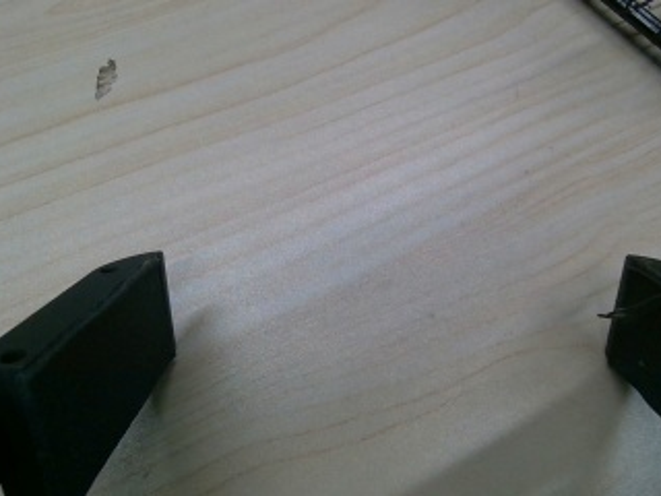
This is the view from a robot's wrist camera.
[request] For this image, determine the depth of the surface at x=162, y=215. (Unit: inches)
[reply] 4.5
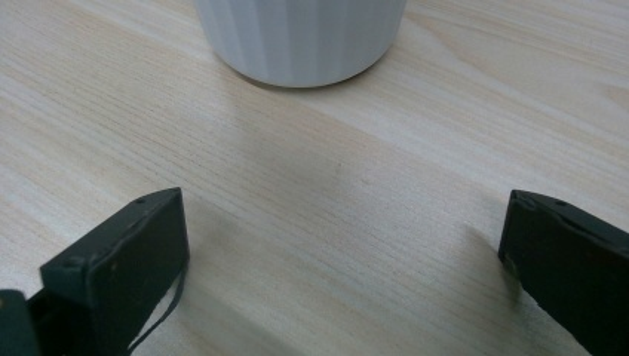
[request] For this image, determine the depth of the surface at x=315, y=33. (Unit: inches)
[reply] 4.0
